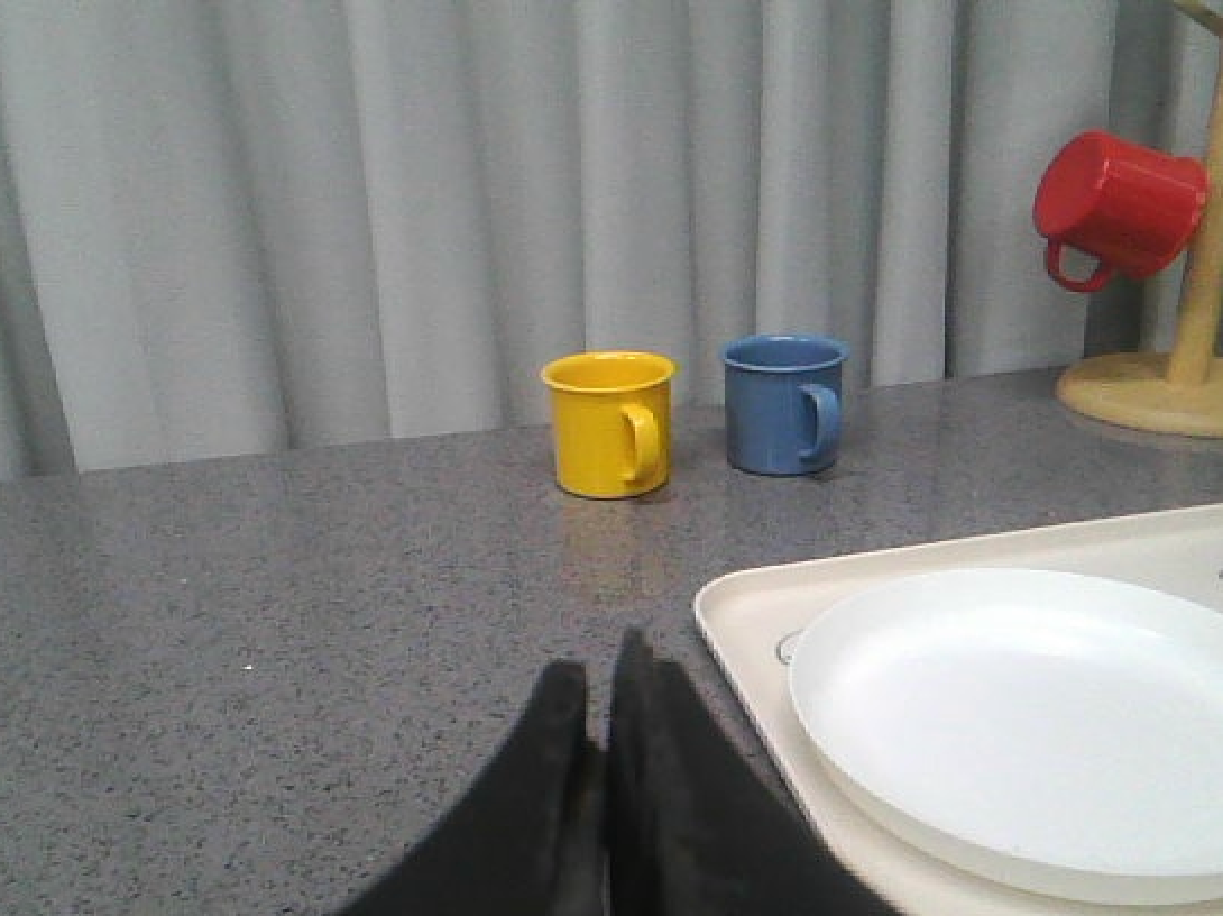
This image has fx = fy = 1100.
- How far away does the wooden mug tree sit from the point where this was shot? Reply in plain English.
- Measured from the camera, the wooden mug tree is 729 millimeters away.
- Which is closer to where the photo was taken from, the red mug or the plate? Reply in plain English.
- From the camera's viewpoint, the closer of the red mug and the plate is the plate.
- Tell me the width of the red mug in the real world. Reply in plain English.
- The width of the red mug is 97 millimeters.
